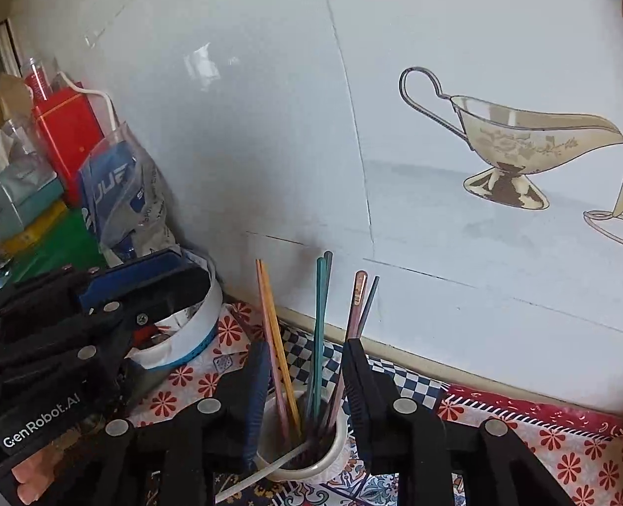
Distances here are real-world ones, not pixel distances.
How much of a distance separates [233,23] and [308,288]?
0.926ft

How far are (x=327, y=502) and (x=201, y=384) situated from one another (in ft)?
0.784

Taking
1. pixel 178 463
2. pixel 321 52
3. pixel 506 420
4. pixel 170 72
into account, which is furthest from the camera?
pixel 506 420

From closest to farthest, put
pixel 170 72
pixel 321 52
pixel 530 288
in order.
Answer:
pixel 321 52 → pixel 530 288 → pixel 170 72

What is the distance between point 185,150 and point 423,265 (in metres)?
0.268

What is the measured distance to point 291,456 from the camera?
0.231 m

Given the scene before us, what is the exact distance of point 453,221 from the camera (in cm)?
19.4

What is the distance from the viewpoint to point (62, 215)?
0.397 metres

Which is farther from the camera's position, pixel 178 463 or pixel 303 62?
pixel 303 62

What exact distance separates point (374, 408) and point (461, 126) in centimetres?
15.3

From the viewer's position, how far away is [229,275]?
45.2 centimetres

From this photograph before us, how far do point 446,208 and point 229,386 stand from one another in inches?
6.77

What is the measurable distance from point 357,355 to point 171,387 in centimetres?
37.9

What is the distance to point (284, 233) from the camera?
309 mm

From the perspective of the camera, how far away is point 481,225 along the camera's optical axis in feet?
0.596

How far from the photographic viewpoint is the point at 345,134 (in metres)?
0.197

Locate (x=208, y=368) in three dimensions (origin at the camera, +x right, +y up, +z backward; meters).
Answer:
(-0.150, -0.168, -0.407)

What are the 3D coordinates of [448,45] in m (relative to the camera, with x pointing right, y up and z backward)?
(0.072, 0.110, -0.121)

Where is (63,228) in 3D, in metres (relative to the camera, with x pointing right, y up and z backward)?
(-0.387, 0.046, -0.363)

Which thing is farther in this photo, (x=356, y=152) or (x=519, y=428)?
(x=519, y=428)

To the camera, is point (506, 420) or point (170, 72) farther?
point (506, 420)

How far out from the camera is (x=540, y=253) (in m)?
0.164

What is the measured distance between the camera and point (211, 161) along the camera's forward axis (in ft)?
0.967
